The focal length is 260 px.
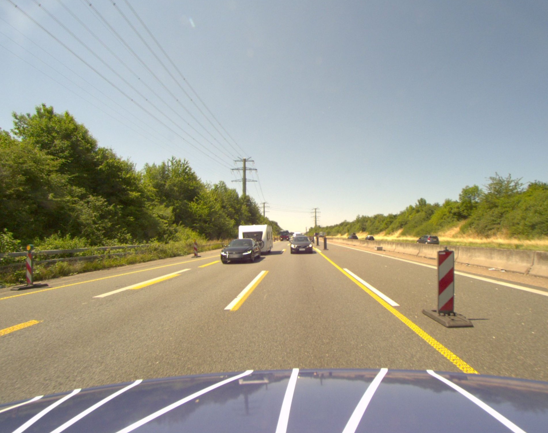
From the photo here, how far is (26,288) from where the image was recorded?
1027 cm

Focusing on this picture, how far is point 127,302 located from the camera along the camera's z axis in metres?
7.17

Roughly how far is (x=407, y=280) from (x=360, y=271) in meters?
2.48

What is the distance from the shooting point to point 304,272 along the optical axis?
435 inches

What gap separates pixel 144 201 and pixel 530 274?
97.6 ft

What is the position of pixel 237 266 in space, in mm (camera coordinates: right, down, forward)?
(-1981, 2807, 14573)

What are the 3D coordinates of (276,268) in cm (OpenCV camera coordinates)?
(19, 258, 1261)

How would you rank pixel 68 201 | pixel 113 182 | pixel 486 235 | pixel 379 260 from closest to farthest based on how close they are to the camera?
pixel 379 260, pixel 68 201, pixel 113 182, pixel 486 235

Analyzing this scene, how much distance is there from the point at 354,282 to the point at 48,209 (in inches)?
765

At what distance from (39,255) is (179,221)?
28.8m

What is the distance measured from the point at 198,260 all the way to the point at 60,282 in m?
8.04

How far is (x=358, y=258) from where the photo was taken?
16001 millimetres

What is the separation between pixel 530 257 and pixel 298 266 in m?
9.12

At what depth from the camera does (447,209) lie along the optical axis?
55.7 metres

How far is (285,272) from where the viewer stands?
37.2 feet

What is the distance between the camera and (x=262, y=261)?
1653 centimetres

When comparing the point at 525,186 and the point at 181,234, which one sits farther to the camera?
the point at 525,186

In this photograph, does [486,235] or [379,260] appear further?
[486,235]

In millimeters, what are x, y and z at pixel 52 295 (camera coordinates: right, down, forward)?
(-6937, 2526, 8710)

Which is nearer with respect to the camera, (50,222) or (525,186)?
(50,222)

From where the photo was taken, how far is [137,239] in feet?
77.3

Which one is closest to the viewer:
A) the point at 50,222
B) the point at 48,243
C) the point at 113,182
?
the point at 48,243

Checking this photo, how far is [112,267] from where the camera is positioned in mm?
15629
